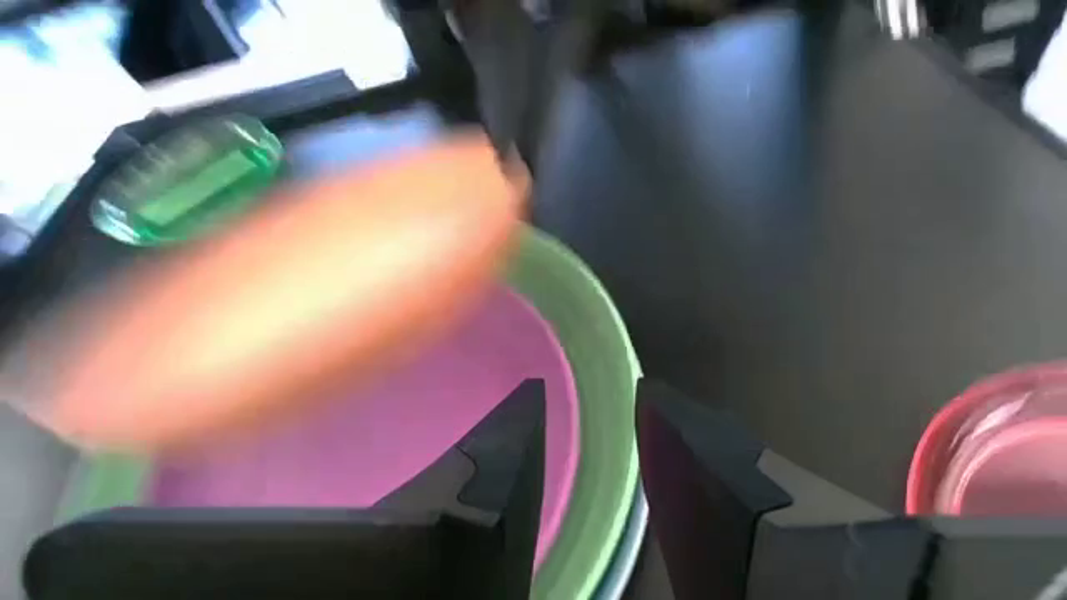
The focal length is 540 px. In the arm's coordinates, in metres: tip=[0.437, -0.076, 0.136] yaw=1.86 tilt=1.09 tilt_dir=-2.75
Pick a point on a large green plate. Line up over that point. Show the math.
Large green plate: pixel (551, 275)
Spot straight below the gripper: (633, 577)
Offset right in the picture ~ -0.025 m
Offset up in the picture ~ 0.140 m
Picture right, in the arm's axes = (cos(yaw), sin(yaw)) = (cos(1.86), sin(1.86)) = (-0.285, 0.958)
Picture up, in the arm's axes = (-sin(yaw), cos(yaw)) = (-0.958, -0.285)
Move = offset right * picture right + offset up * picture up = -0.025 * (-0.285, 0.958) + 0.140 * (-0.958, -0.285) = (-0.127, -0.064) m
New position = tip + move = (0.437, -0.076) + (-0.127, -0.064) = (0.310, -0.140) m
Length of the move = sqrt((-0.127)**2 + (-0.064)**2) = 0.142 m
Already lined up (within 0.02 m)? 0.142 >= 0.02, so no
